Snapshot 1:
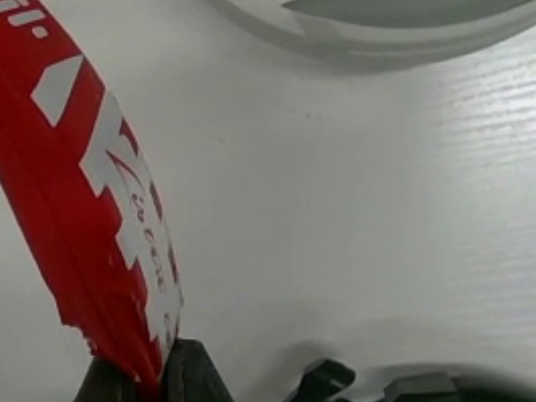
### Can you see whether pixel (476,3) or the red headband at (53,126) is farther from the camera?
Pixel (476,3).

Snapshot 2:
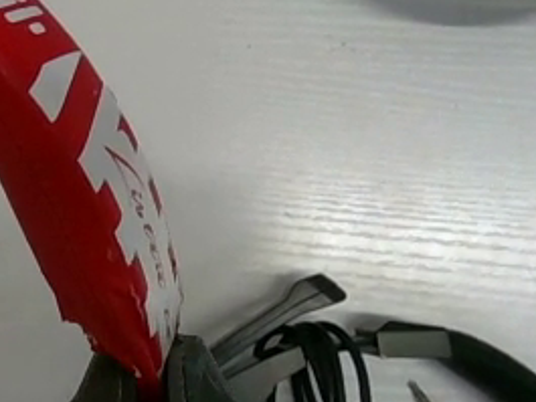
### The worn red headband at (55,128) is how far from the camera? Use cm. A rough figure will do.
11cm.

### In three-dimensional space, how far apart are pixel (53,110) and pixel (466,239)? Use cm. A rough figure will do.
23cm.

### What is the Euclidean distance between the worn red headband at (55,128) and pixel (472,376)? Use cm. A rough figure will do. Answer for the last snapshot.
21cm.

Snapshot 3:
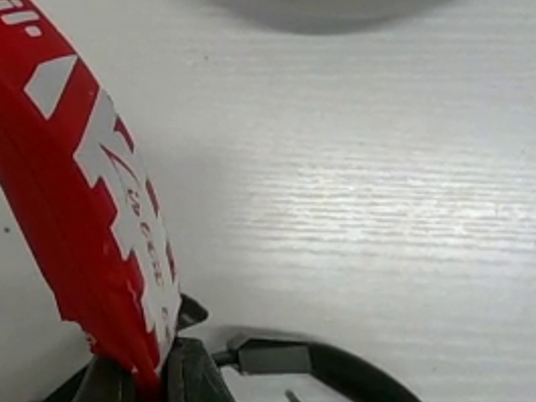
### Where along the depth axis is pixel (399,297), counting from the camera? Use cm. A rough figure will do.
31cm.

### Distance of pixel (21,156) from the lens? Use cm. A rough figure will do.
11cm.

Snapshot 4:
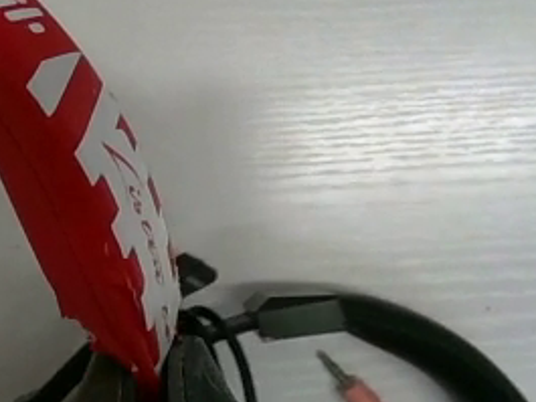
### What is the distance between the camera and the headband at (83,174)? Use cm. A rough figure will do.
11cm.

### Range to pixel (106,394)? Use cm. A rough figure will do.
11cm.

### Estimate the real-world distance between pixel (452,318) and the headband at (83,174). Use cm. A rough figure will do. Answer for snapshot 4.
18cm.

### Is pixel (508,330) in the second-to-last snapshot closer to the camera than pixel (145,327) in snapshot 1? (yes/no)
No.

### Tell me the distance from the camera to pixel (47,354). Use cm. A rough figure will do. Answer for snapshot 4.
26cm.

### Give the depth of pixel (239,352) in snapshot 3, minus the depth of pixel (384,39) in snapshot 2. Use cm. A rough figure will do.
-5cm.

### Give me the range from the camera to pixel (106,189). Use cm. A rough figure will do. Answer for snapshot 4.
12cm.

